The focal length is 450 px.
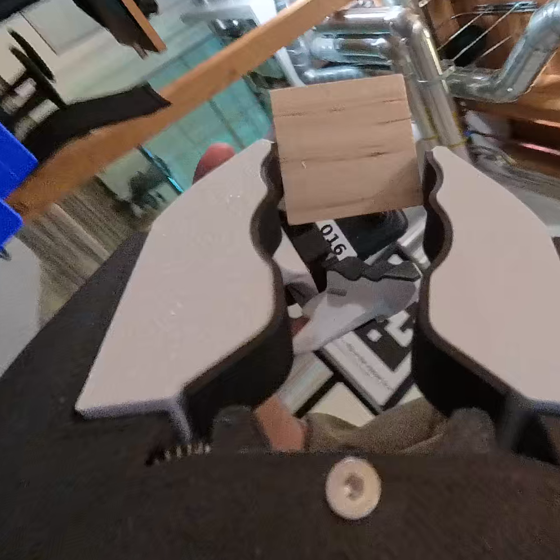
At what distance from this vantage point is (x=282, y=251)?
0.280 m

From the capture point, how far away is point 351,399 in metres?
1.073

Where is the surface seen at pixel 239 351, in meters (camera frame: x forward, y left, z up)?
(0.075, 0.005, -0.010)

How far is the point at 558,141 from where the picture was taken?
3.174m

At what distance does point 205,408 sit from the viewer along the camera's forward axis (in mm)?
73

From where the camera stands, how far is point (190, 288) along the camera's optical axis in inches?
3.37

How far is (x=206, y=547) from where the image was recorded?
0.055 metres

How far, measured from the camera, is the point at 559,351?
0.219ft

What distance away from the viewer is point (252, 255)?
0.293 ft

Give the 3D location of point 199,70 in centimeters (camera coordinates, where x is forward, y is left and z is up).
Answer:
(275.8, 50.6, 132.2)

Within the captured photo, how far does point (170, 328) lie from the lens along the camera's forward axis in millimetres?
80

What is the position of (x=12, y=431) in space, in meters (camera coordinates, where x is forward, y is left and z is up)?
(0.072, 0.033, -0.018)
